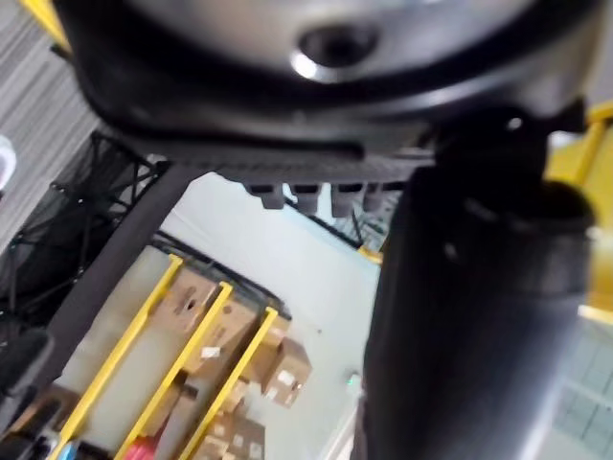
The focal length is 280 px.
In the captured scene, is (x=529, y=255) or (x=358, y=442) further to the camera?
(x=358, y=442)

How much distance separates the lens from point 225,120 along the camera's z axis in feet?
0.160

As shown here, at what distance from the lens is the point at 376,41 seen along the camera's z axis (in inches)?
1.69

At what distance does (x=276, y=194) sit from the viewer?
0.105 meters

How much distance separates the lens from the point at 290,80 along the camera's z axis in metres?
0.046

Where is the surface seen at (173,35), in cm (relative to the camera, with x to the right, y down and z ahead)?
(-2.2, -3.1, 4.2)

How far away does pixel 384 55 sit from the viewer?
4.4 centimetres

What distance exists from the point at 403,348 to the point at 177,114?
0.057m

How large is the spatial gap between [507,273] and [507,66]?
31 mm

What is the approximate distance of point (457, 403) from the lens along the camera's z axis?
0.158 ft

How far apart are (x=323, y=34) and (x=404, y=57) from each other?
13 millimetres

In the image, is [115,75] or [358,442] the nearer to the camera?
[115,75]

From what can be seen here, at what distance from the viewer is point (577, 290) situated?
41 mm

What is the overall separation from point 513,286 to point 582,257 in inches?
0.40

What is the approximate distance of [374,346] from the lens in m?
0.062

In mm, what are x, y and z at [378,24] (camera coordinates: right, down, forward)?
(9, -32, 41)

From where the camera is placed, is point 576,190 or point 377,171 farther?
point 377,171

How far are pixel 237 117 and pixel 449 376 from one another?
0.186 ft

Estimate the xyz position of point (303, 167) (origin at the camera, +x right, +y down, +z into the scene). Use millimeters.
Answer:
(-4, -18, 65)

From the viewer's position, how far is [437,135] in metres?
0.051
